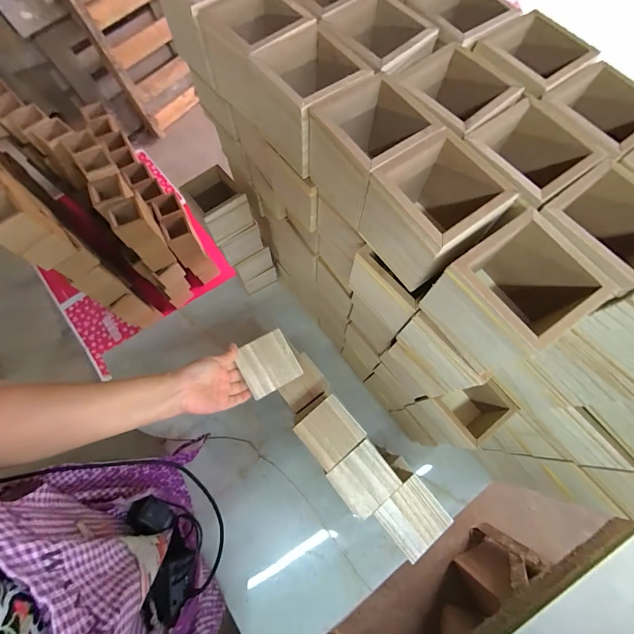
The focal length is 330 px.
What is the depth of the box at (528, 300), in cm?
28.7
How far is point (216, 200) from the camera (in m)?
0.599
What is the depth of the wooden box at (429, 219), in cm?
31.5
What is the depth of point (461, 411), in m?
0.512
